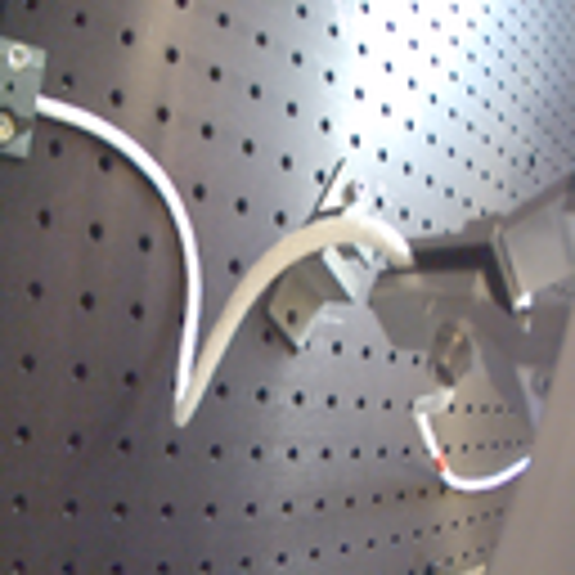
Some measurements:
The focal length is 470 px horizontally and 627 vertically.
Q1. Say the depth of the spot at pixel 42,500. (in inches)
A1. 7.4 in

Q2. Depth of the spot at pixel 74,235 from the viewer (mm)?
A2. 197 mm

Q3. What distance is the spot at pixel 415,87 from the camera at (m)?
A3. 0.323 m

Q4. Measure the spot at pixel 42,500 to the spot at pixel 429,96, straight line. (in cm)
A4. 31.5 cm

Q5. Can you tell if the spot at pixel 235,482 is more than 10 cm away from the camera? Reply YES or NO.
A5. YES

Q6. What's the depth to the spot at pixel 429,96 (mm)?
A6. 330 mm

